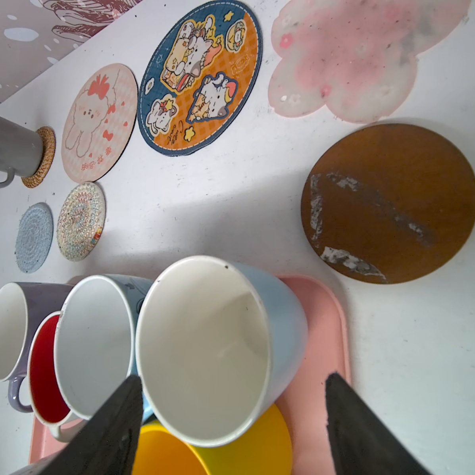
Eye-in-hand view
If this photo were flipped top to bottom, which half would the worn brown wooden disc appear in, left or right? right
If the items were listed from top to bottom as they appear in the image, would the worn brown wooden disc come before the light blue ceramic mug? yes
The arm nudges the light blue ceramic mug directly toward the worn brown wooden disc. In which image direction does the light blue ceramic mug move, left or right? right
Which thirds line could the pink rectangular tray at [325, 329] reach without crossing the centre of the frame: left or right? right
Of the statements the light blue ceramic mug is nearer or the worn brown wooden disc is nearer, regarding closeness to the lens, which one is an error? the worn brown wooden disc is nearer
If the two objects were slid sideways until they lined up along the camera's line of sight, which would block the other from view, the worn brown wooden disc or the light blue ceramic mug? the light blue ceramic mug
